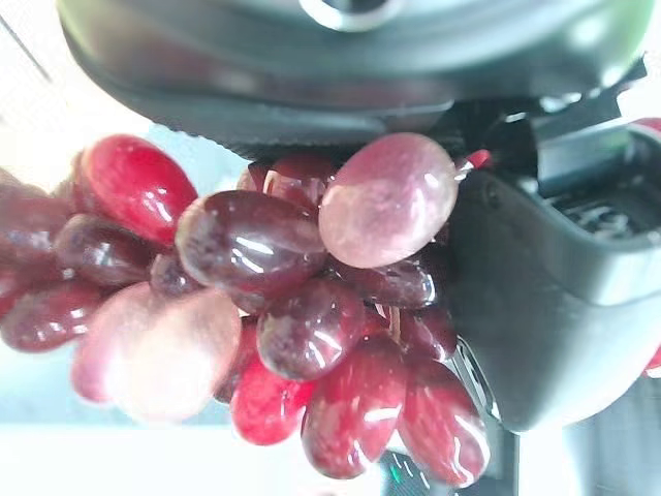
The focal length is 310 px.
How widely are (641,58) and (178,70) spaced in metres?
0.058

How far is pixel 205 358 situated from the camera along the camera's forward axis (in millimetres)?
68

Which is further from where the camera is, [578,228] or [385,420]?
[385,420]

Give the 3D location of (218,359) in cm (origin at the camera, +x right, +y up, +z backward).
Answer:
(-2.9, -2.2, -7.0)

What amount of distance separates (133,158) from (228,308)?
0.124 feet

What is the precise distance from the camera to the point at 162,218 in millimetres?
68

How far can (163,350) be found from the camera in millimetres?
67

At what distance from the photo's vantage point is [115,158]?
0.065m

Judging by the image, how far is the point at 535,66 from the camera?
3.8 cm

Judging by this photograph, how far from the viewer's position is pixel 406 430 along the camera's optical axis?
0.071 m

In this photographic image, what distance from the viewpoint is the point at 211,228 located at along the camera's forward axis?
0.169ft

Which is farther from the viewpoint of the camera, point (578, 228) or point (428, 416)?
point (428, 416)

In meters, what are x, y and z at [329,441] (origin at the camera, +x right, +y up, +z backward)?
(-0.004, -0.036, -0.061)

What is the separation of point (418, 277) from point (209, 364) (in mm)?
50

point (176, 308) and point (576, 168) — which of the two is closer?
point (576, 168)

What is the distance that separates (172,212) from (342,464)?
0.207 feet

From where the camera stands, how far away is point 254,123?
0.160 feet

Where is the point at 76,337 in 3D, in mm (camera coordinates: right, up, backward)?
(-65, -19, -74)

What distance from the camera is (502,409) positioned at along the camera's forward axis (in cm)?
6.9

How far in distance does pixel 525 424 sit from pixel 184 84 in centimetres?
8.5

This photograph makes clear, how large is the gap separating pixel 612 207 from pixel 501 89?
23 mm
